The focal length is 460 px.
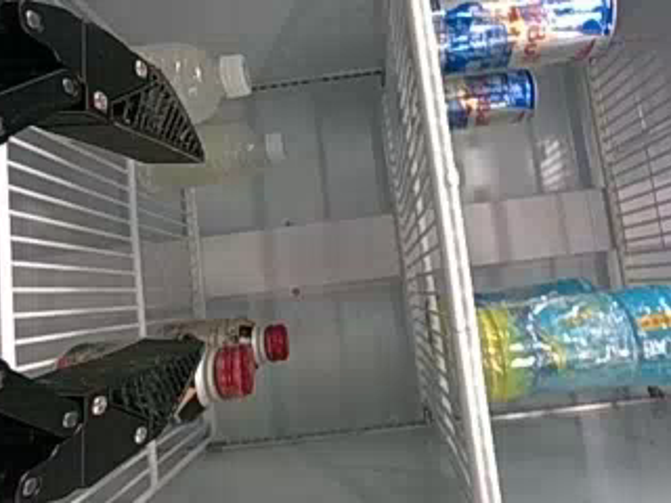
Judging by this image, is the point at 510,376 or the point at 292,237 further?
the point at 292,237

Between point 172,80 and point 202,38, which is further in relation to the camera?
point 202,38

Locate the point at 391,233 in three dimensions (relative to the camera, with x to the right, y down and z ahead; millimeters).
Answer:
(75, -24, 605)

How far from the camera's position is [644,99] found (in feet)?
1.552

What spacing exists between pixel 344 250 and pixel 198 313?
0.211 metres

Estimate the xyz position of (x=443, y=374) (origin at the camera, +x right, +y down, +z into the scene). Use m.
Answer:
(0.103, 0.117, 0.430)

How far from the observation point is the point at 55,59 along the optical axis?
0.379 feet

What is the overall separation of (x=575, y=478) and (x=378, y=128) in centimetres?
47.2

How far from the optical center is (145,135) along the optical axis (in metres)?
0.152

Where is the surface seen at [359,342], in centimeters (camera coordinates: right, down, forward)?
(3.3, 12.4, 61.7)

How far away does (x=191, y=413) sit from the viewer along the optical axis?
12.61 inches

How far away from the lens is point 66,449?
0.110m

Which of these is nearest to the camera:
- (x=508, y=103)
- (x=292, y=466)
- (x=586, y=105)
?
(x=508, y=103)

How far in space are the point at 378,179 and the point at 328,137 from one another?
9.2 cm

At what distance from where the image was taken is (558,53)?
0.316 metres

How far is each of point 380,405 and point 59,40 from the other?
57.0cm

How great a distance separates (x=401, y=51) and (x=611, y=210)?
0.361m

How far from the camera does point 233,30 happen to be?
0.487 m

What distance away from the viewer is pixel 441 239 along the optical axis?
0.266 metres

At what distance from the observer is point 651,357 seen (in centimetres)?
28.5

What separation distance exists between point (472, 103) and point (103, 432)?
0.426 m

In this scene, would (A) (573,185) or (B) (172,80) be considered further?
(A) (573,185)

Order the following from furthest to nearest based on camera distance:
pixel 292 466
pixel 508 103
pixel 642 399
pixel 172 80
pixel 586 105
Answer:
pixel 586 105, pixel 642 399, pixel 292 466, pixel 508 103, pixel 172 80
